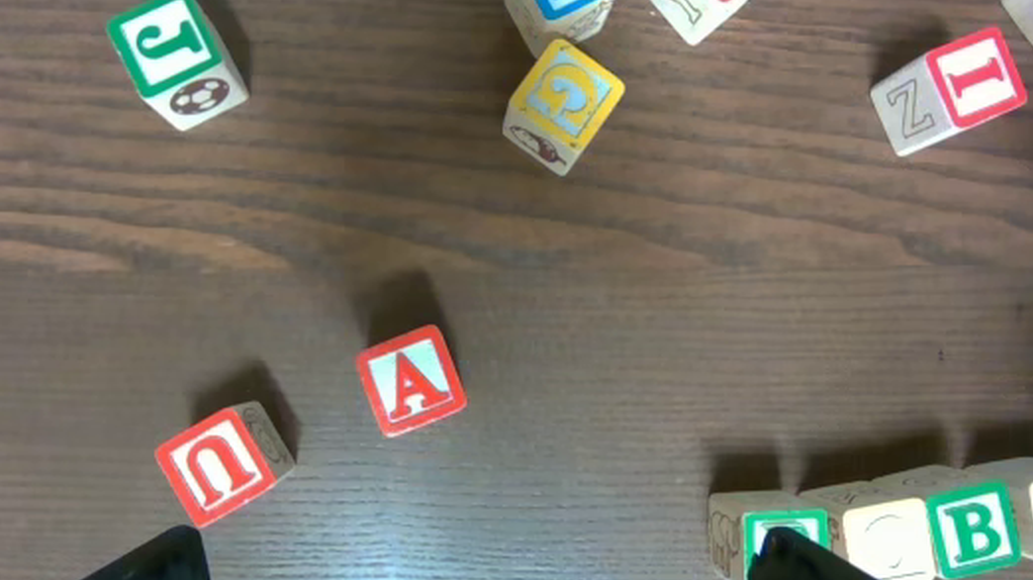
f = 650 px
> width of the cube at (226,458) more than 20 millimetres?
yep
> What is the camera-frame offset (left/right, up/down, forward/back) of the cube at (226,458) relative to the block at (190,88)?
16 millimetres right, 126 millimetres down, 9 millimetres back
